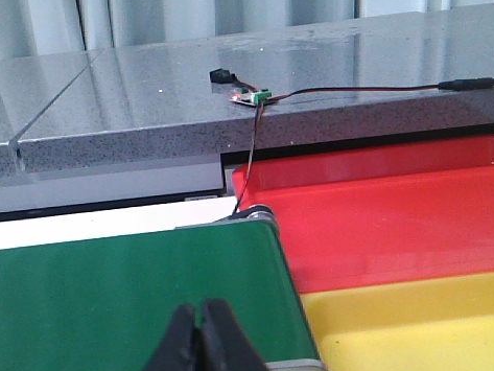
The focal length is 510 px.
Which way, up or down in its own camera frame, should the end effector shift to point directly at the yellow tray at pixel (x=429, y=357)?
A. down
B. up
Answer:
A
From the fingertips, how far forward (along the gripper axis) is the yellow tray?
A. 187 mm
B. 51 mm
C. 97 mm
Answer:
A
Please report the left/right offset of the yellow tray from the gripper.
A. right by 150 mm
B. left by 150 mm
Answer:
A
